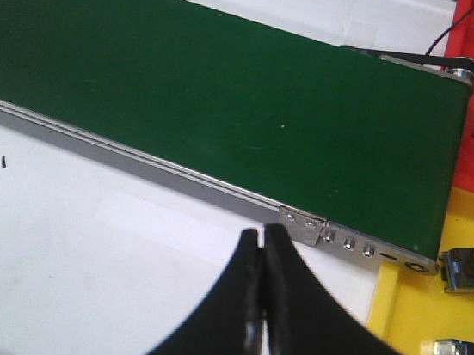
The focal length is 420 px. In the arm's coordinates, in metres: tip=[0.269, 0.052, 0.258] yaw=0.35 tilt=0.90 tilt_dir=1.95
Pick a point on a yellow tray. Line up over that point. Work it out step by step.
Yellow tray: at (412, 314)
Spot straight below the gripper: (283, 348)
Error right in the picture ≈ 0.102 m
Error up in the picture ≈ 0.021 m
Picture right, in the arm's axes = (cos(yaw), sin(yaw)) = (cos(0.35), sin(0.35)) = (0.939, 0.343)
Picture up, in the arm's axes = (-sin(yaw), cos(yaw)) = (-0.343, 0.939)
Move = error right × picture right + error up × picture up = 0.102 × (0.939, 0.343) + 0.021 × (-0.343, 0.939) = (0.089, 0.055) m
New position = tip + move = (0.269, 0.052) + (0.089, 0.055) = (0.358, 0.107) m
Length of the move = √(0.089² + 0.055²) = 0.105 m
Lined up before moving (within 0.02 m)? 0.105 ≥ 0.02, so no
